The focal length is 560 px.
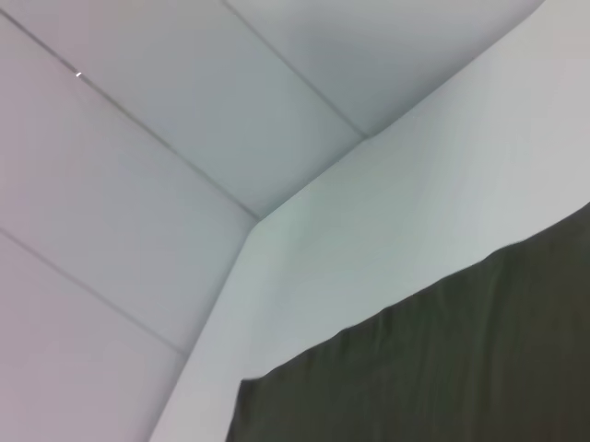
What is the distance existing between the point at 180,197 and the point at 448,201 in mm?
760

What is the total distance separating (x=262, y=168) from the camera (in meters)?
1.272

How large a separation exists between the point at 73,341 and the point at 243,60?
1.995 ft

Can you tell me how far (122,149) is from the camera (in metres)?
1.238

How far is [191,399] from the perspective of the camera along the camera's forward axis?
0.962 m

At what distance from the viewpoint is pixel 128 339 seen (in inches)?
42.49

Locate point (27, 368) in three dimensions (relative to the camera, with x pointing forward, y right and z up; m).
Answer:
(0.945, -0.457, -0.244)

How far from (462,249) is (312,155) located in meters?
0.640

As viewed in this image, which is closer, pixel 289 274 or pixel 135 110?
pixel 289 274

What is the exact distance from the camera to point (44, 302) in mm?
1006

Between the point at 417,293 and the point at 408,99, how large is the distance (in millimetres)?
512

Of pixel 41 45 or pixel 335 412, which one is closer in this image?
pixel 335 412

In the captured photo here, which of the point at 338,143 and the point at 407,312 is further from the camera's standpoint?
the point at 338,143

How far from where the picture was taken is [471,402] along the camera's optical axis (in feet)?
1.447

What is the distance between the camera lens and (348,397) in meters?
0.580

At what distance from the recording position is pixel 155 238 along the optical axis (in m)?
1.206

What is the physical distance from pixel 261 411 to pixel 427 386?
0.954ft

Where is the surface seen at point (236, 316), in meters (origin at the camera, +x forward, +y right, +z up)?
(1.053, -0.120, -0.176)

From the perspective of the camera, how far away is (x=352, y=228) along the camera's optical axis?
87.2 centimetres

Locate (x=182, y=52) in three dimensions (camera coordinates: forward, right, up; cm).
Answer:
(111.0, -23.1, 33.7)

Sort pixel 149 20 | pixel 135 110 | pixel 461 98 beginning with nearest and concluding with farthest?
1. pixel 461 98
2. pixel 149 20
3. pixel 135 110

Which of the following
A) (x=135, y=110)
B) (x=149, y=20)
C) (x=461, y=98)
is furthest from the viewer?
(x=135, y=110)

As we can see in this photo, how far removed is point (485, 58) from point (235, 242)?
71.0 centimetres
